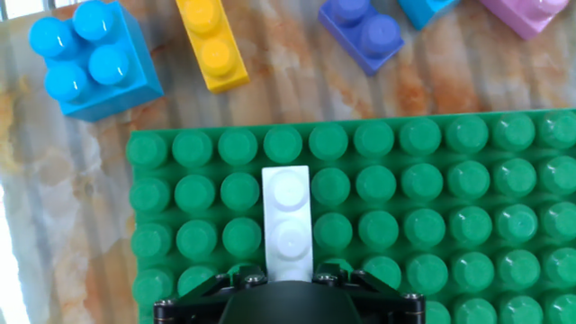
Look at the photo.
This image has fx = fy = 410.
Less than 4 inches from the camera: is that where point (x=391, y=284) is? (Y/N)
Answer:
N
Give me the depth of point (x=225, y=19). No need to be exact.
Answer:
It's 12 inches away.
Please estimate how far point (x=225, y=19) lies from point (x=229, y=163). No need to be exact.
Answer:
Looks like 4 inches.
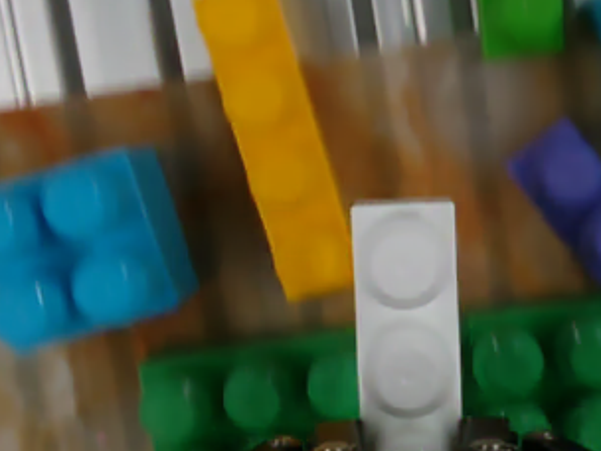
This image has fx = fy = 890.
Less than 8 inches from the camera: is that where point (x=582, y=295) is? (Y/N)
Answer:
N
Give me the depth of point (x=404, y=291). No need to be exact.
Answer:
It's 7 inches away.
Please estimate how far point (x=520, y=188) lies from point (x=503, y=382). No need to be exact.
Answer:
Looks like 3 inches.
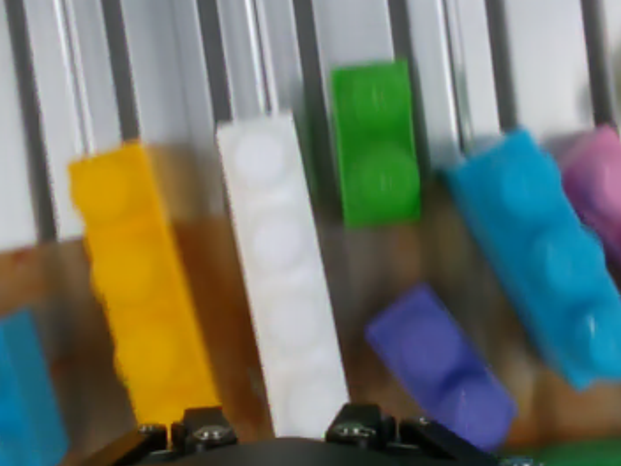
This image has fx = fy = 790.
Less than 20 inches from the camera: is that where point (x=459, y=338) is? (Y/N)
Answer:
Y
Give me the depth of point (x=528, y=30). No need to be exact.
Answer:
It's 13 inches away.
Please estimate how far point (x=41, y=450) lies from point (x=129, y=30). No need to be exact.
Answer:
Looks like 7 inches.
